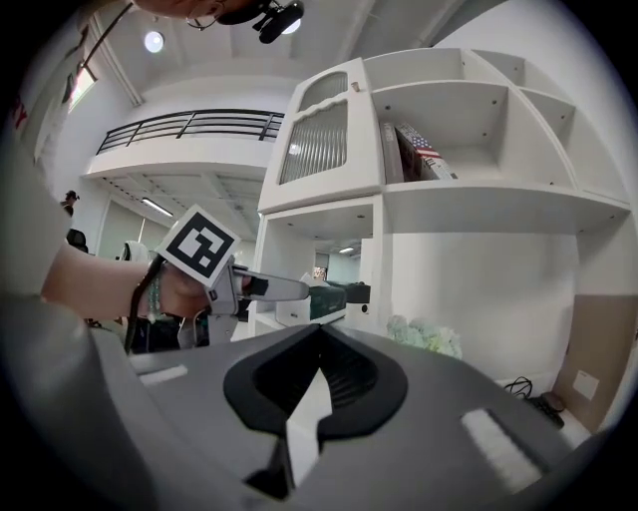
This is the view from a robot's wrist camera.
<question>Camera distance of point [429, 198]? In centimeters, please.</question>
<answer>about 21.2 cm</answer>
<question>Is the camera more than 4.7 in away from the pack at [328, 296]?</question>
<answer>yes</answer>
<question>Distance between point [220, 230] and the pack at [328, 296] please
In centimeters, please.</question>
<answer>about 22.7 cm</answer>
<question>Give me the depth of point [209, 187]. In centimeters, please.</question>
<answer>about 226.3 cm</answer>
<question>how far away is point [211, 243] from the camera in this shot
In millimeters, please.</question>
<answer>about 133 mm</answer>
